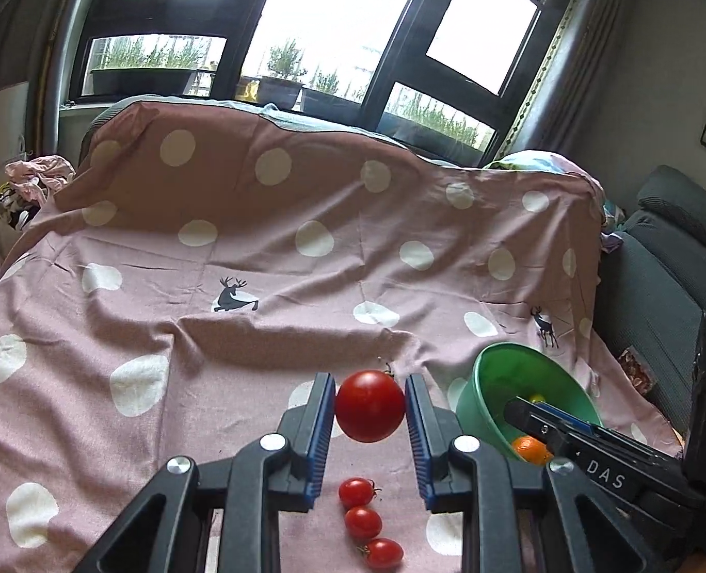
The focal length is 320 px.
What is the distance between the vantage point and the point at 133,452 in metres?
0.177

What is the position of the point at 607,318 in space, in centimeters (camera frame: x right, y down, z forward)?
(66.4, 7.4, 63.0)

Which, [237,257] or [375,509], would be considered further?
[237,257]

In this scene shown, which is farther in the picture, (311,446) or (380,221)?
(380,221)

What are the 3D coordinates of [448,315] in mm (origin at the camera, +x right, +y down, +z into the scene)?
(158, 48, 510)

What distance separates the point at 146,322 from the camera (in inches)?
10.60

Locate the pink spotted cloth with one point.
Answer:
[217,327]

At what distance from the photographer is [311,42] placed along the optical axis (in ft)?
3.167

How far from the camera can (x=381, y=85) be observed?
1.060 metres

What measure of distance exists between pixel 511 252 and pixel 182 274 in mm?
629

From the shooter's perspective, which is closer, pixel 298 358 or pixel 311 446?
pixel 311 446

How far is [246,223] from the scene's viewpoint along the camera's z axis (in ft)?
1.687

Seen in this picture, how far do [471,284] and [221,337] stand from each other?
0.481 meters

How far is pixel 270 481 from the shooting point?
0.068 metres

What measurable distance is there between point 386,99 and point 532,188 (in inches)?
29.09

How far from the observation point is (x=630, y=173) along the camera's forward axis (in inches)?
34.68

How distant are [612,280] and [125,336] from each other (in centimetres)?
105.3

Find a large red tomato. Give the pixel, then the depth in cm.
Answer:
(370, 405), 10.9 cm

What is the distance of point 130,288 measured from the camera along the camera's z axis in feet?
1.101
